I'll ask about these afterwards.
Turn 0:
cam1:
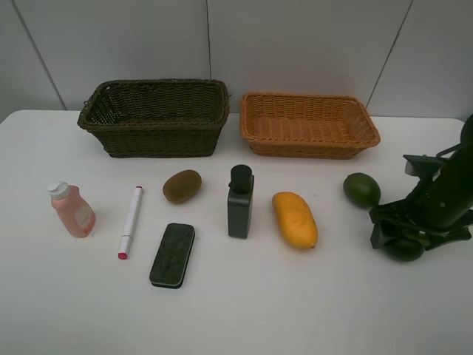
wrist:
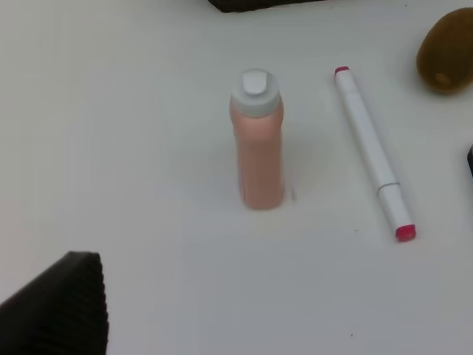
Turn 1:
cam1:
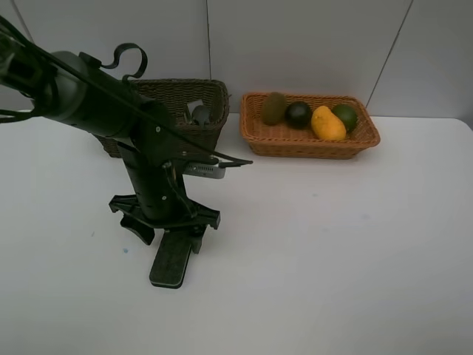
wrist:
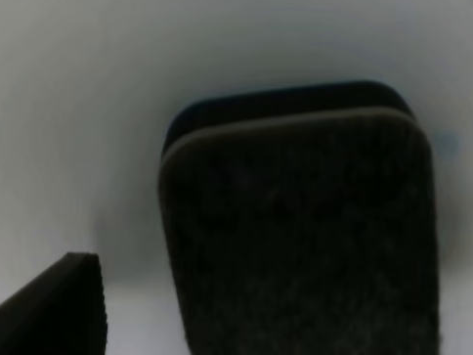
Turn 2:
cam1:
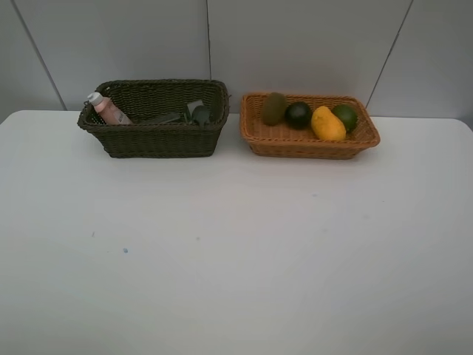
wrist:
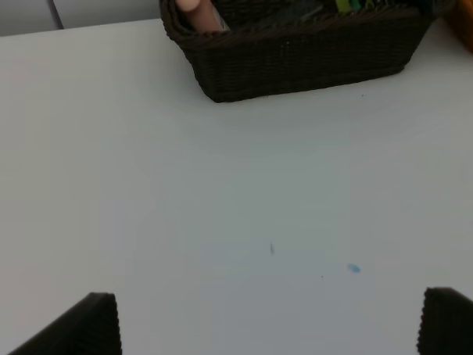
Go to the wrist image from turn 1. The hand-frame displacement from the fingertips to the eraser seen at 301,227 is 0.1 inches right, 0.6 inches up and 0.3 inches back.
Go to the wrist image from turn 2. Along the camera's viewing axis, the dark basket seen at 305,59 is 19.9 inches out.
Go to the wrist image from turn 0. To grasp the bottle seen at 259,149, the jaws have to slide left.
